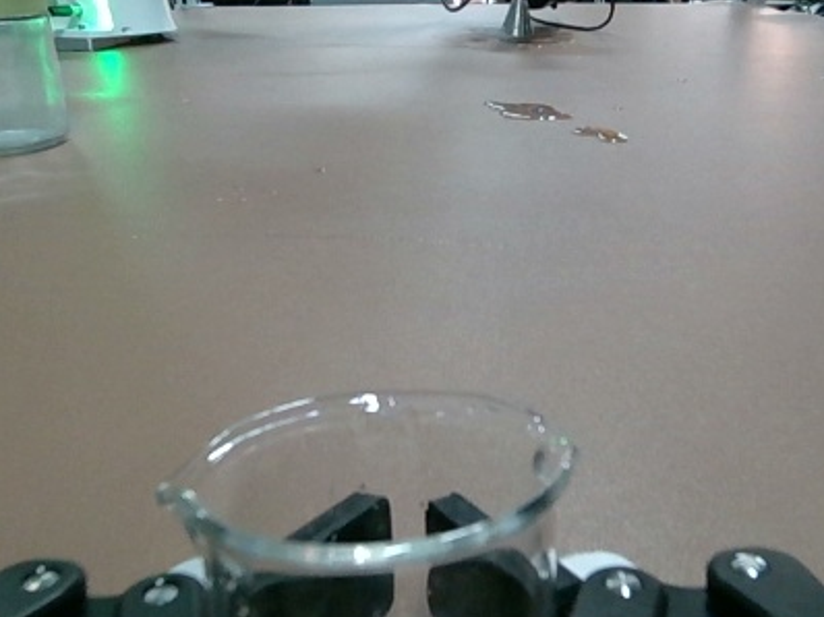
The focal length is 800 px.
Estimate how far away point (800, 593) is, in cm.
9.7
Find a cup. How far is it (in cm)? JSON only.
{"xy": [326, 529], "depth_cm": 13.0}
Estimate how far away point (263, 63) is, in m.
0.881
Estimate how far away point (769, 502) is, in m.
0.193
